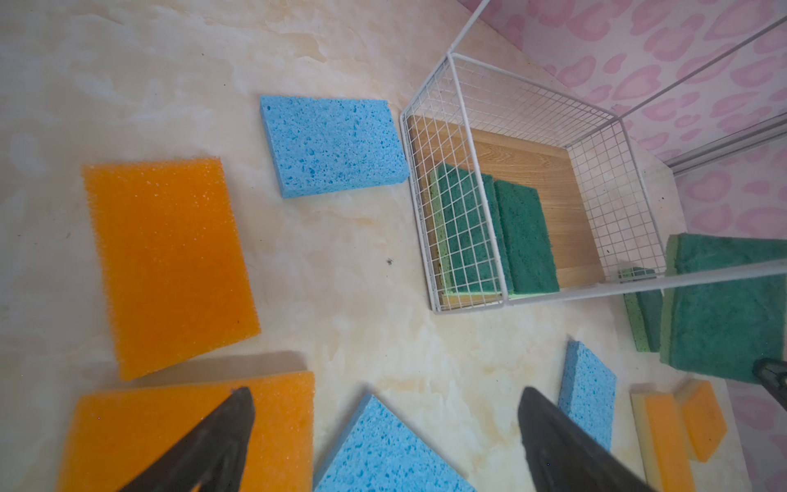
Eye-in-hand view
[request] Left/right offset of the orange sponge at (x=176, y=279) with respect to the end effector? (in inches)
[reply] left: 4.7 in
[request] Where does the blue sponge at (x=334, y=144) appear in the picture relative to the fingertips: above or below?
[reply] above
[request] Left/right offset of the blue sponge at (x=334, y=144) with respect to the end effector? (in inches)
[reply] left: 1.5 in
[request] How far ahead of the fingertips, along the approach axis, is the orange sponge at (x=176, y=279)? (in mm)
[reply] about 75 mm
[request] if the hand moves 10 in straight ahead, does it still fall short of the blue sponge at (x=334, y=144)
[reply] no
